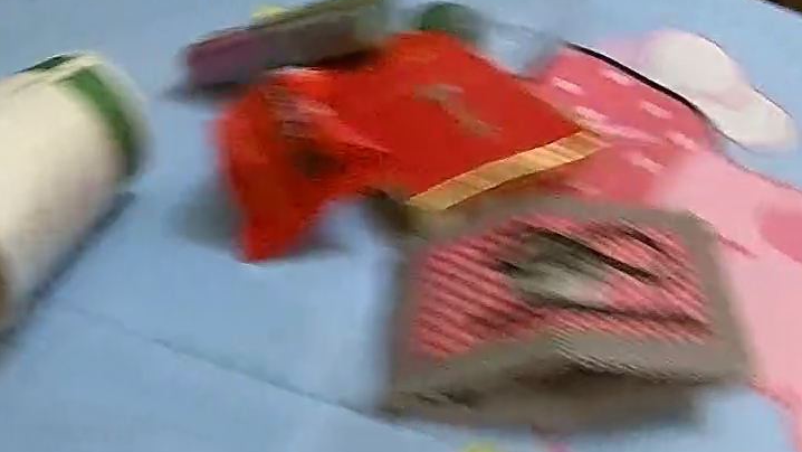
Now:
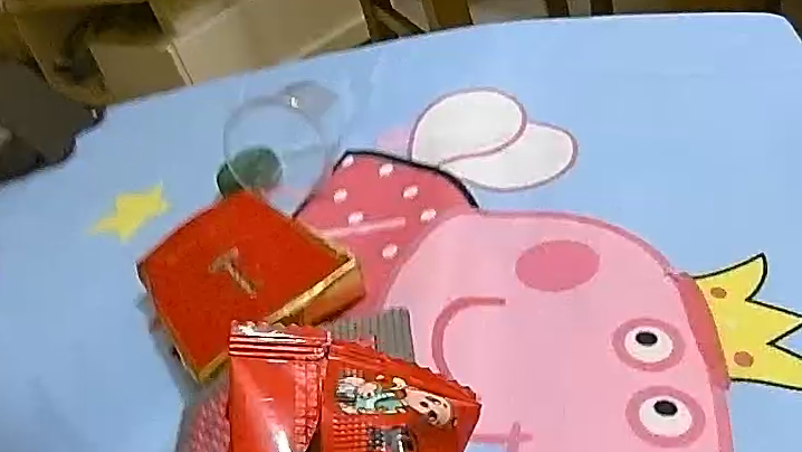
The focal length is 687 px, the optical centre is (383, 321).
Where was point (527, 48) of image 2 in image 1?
[738, 14]
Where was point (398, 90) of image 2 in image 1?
[605, 4]
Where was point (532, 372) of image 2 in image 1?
[796, 334]
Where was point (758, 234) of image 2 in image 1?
out of view
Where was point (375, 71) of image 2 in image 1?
out of view
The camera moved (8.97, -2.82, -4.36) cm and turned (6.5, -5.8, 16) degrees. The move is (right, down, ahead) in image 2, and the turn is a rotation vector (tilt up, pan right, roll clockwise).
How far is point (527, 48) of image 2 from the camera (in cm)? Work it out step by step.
Same point in image 1: (738, 14)
Lens distortion: too large to triangulate
Estimated depth ~ 34.8 cm
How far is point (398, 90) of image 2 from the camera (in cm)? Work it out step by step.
Same point in image 1: (605, 4)
Lens distortion: too large to triangulate
Estimated depth ~ 35.1 cm
